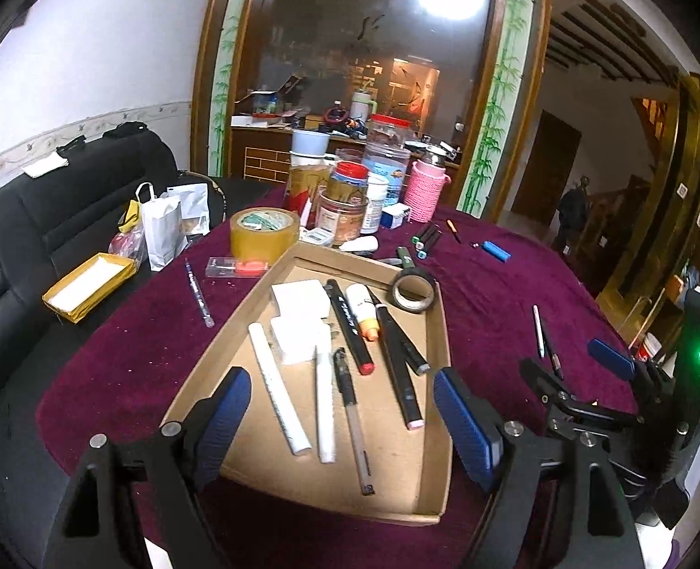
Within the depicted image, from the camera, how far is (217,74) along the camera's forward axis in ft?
3.788

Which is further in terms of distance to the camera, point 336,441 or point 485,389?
point 485,389

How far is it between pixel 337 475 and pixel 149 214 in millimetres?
887

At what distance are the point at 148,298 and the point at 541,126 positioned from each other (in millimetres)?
5343

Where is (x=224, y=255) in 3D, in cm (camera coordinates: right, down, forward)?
(-18.6, -4.5, 39.1)

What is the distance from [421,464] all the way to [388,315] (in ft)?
0.531

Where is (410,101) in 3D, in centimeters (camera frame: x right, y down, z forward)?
(31.1, -93.4, 120.6)

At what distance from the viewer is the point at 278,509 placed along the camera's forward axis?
149 millimetres

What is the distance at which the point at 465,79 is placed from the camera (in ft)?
3.501

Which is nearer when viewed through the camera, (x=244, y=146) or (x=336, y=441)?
(x=336, y=441)

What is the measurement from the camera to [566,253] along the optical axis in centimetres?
268.5

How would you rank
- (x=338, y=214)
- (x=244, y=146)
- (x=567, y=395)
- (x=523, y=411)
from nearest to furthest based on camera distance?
1. (x=567, y=395)
2. (x=523, y=411)
3. (x=338, y=214)
4. (x=244, y=146)

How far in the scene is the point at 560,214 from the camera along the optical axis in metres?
2.569

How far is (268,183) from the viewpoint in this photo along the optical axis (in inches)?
53.05

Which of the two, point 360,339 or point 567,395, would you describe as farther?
point 360,339

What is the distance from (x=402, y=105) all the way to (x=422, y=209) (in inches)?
37.82

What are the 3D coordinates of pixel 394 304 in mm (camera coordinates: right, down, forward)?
(59, 26, 369)

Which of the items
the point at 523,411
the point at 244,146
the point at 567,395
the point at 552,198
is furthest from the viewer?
the point at 552,198

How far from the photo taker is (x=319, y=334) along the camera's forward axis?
0.862ft

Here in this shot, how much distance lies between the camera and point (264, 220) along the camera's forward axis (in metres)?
0.436

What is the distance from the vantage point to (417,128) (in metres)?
1.278

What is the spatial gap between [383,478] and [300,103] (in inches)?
64.03

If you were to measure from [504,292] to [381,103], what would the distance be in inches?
48.27
